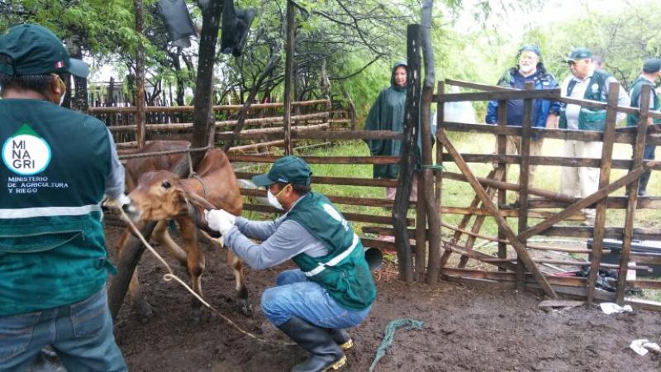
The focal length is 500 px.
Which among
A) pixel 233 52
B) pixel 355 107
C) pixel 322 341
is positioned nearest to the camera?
pixel 322 341

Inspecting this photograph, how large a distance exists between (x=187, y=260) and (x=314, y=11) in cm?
355

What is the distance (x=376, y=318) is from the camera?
449 centimetres

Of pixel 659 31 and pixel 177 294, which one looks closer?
pixel 177 294

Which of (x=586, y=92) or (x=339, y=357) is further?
(x=586, y=92)

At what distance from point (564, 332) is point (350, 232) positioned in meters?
2.11

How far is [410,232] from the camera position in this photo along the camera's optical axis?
5.38 metres

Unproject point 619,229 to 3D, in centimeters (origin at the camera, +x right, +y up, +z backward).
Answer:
(260, -39, -455)

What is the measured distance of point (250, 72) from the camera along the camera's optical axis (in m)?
12.6

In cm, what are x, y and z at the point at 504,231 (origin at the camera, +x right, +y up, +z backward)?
(167, -44, -485)

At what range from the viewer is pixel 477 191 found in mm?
4922

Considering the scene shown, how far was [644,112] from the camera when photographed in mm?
4230

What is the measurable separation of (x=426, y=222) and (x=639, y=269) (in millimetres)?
1985

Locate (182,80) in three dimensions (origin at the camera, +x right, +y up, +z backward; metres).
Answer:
(-2.91, 2.07, -9.91)

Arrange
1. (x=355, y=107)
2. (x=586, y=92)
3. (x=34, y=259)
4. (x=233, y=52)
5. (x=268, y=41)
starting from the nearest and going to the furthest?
(x=34, y=259), (x=233, y=52), (x=586, y=92), (x=268, y=41), (x=355, y=107)

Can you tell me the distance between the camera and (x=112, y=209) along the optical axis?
2.78m

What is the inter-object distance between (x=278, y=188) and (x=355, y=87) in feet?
38.0

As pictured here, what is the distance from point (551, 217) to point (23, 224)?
422cm

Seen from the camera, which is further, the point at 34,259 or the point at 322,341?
the point at 322,341

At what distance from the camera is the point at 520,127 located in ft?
15.4

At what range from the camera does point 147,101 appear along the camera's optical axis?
1079 centimetres

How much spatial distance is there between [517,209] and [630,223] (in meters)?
0.93

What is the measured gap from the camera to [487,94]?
4.76 metres
